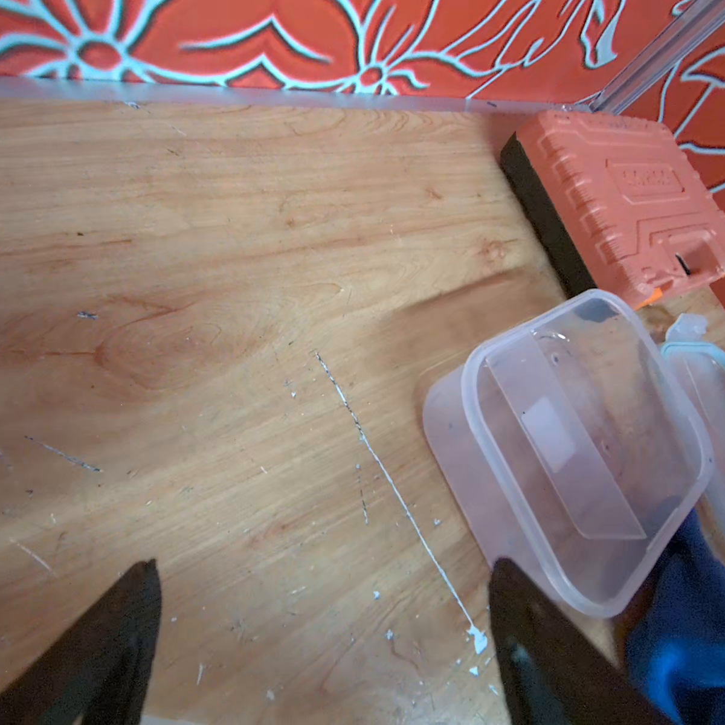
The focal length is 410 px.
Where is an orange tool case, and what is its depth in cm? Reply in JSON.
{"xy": [634, 230], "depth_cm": 36.3}
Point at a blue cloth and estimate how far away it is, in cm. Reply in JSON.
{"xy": [718, 663], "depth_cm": 22.6}
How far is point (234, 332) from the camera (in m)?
0.234
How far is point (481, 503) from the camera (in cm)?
23.0
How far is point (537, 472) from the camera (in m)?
0.289
